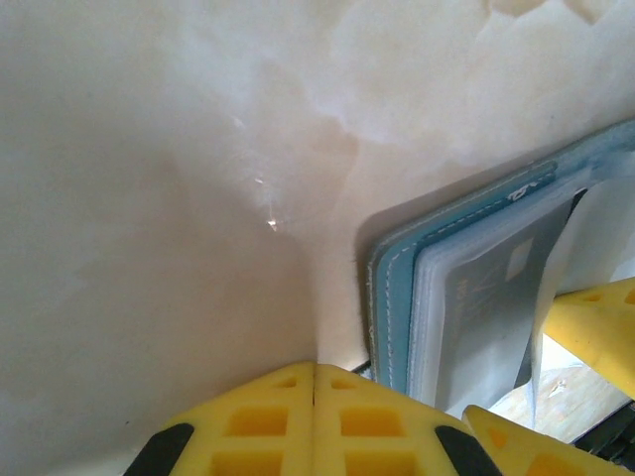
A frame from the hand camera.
Relative to the end effector, the teal-blue folding card holder near [392, 298] falls on the right.
The up/down offset of the teal-blue folding card holder near [392, 298] from the tool axis, in the gripper's own frame, is 2.2 cm up.
